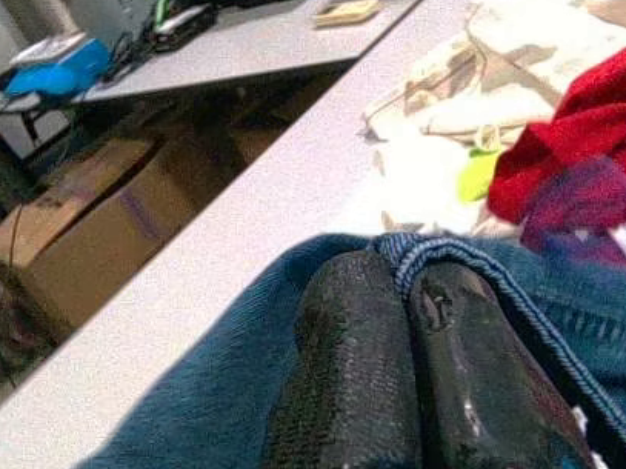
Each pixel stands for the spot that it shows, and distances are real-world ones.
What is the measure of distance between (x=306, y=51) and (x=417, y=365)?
2.882 feet

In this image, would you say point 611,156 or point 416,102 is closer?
point 611,156

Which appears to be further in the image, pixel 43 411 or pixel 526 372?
pixel 43 411

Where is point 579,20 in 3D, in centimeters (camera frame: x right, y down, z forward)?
(19.4, -15.6, 44.5)

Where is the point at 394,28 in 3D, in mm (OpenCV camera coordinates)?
(109, -276, 832)

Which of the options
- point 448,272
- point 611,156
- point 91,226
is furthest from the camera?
point 91,226

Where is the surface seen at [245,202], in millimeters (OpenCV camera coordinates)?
(-67, -31, 623)

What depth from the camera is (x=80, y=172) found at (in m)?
1.362

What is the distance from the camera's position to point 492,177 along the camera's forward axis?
0.406 meters

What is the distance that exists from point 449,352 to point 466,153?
448mm

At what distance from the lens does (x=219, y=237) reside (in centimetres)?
59.1

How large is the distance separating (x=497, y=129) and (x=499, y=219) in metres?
0.122

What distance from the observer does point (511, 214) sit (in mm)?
371

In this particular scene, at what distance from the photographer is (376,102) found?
0.625 metres

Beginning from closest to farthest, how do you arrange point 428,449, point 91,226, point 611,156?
1. point 428,449
2. point 611,156
3. point 91,226

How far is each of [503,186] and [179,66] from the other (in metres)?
0.856

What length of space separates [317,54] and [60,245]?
0.619m

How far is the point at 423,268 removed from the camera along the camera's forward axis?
87 millimetres

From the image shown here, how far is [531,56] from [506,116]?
0.047 meters

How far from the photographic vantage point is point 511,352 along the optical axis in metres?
0.068

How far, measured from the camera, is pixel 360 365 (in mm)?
64

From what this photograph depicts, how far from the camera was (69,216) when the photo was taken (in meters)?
1.219

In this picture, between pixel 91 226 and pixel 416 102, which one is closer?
pixel 416 102
